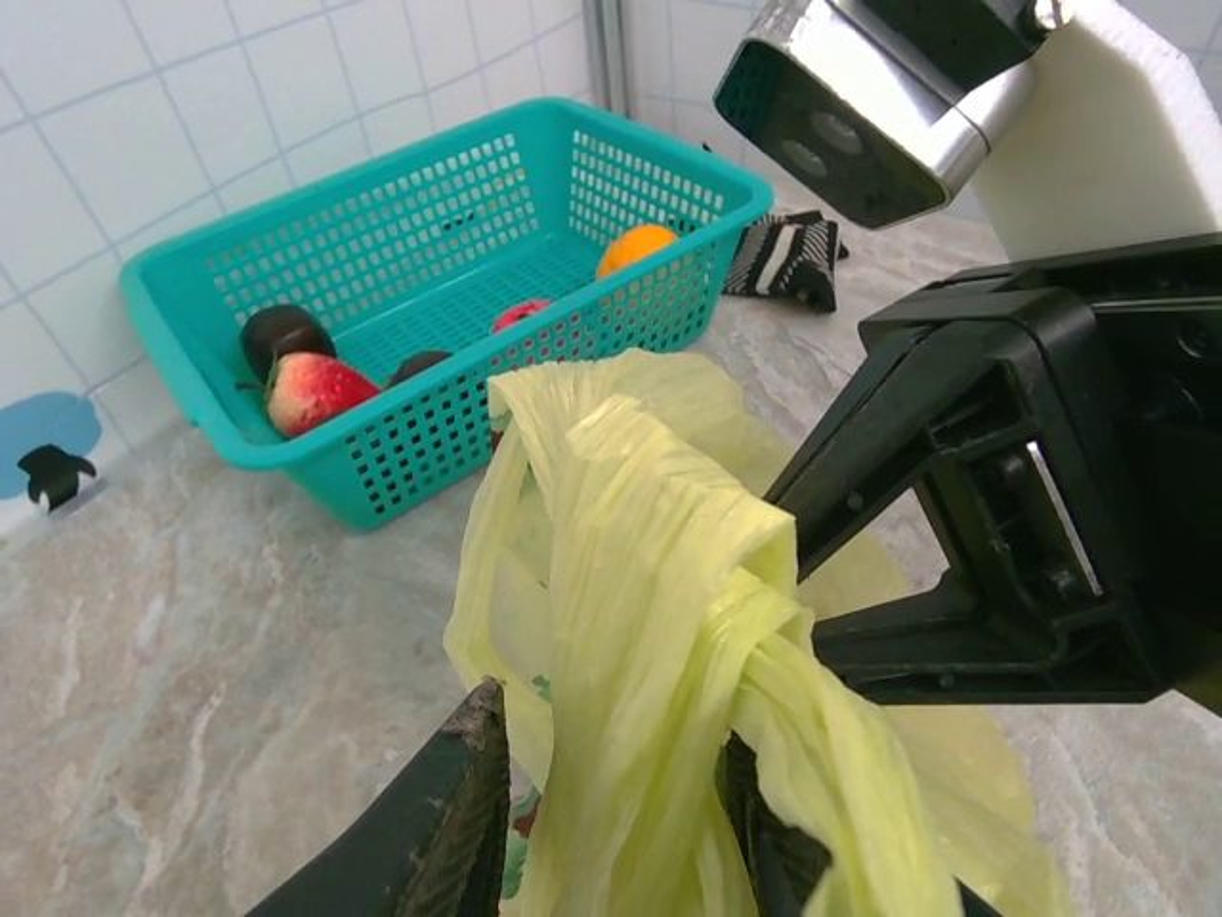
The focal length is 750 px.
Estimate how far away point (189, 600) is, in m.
0.416
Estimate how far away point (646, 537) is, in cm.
10.2
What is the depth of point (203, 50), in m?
0.482
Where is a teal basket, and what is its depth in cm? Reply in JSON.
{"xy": [499, 211], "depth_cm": 61.0}
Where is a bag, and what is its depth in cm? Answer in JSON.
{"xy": [634, 606], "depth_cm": 9.8}
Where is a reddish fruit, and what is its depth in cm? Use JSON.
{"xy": [312, 386], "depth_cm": 45.8}
